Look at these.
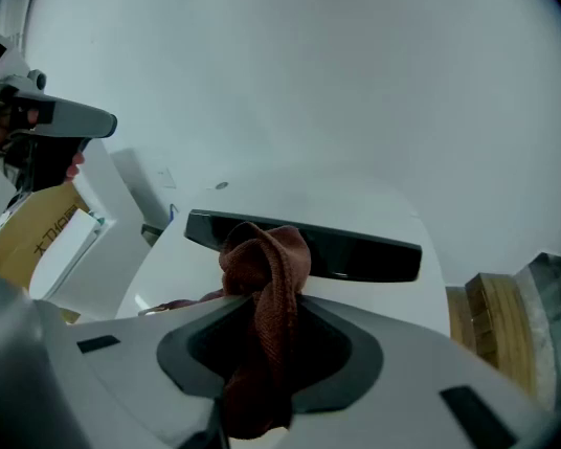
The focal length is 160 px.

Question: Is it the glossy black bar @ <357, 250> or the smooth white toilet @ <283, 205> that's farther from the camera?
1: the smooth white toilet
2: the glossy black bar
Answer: 1: the smooth white toilet

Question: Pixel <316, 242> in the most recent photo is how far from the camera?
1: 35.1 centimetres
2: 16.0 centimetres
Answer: 2: 16.0 centimetres

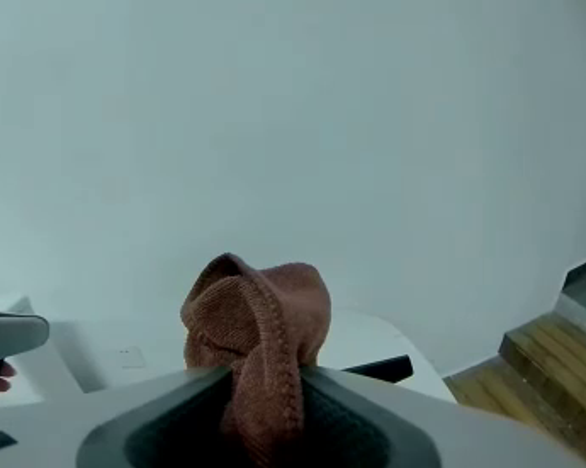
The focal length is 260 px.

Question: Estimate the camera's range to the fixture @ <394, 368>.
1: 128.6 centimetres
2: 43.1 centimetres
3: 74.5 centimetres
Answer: 2: 43.1 centimetres

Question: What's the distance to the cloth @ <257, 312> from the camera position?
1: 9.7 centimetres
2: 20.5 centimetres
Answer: 1: 9.7 centimetres

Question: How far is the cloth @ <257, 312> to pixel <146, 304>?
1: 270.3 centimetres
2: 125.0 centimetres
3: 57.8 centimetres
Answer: 3: 57.8 centimetres

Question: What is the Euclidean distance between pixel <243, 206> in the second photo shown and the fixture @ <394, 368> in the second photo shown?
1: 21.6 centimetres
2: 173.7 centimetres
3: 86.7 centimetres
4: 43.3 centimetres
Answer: 4: 43.3 centimetres

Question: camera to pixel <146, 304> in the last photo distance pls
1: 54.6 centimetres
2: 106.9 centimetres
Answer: 1: 54.6 centimetres

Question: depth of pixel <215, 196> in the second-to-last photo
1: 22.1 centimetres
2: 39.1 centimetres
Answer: 1: 22.1 centimetres

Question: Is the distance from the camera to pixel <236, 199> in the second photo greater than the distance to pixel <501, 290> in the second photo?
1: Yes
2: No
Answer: 2: No

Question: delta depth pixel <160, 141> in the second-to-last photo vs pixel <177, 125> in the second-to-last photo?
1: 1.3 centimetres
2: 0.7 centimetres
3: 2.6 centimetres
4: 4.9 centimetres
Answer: 4: 4.9 centimetres

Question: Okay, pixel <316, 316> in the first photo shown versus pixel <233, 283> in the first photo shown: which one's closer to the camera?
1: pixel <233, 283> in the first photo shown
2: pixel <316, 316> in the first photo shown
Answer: 2: pixel <316, 316> in the first photo shown

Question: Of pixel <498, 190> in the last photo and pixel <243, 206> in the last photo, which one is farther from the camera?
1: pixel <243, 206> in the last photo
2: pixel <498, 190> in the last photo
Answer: 2: pixel <498, 190> in the last photo

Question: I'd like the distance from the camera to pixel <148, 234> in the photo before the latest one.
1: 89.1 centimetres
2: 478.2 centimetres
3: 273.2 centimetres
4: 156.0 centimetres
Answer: 1: 89.1 centimetres

